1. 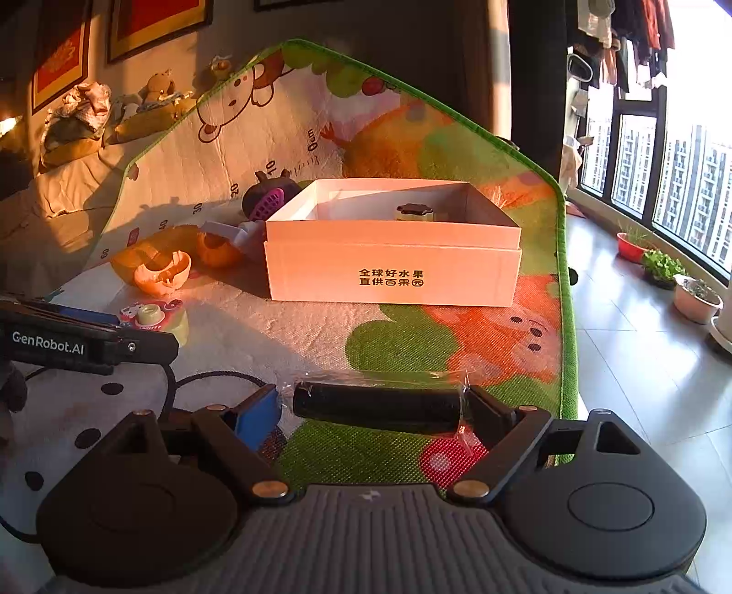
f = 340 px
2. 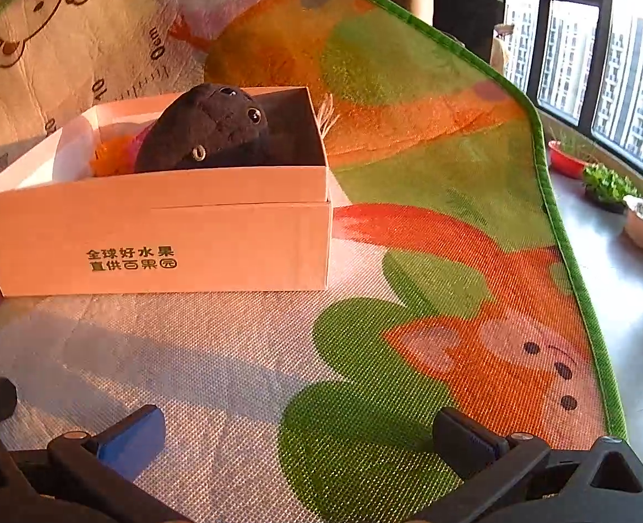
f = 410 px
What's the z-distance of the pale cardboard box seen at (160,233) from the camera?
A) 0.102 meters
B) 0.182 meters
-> B
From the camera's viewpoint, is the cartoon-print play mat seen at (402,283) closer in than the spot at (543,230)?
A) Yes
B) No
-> A
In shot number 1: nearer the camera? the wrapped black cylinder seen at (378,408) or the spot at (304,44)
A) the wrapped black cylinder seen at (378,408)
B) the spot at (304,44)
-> A
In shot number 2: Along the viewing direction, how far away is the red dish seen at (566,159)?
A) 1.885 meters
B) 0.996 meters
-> A
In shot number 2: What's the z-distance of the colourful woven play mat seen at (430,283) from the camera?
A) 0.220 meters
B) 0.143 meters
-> A
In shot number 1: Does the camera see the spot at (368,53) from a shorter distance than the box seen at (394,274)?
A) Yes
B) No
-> B
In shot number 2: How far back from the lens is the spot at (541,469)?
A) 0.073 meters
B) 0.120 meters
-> A
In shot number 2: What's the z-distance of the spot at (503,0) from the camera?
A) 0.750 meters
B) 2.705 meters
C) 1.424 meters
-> B
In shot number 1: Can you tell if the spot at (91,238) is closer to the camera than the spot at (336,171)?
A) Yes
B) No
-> B
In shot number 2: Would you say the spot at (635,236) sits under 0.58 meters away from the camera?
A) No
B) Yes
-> A
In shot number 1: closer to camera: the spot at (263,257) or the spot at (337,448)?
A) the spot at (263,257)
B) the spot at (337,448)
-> B
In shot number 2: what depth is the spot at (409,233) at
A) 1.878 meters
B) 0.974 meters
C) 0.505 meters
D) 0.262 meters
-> D
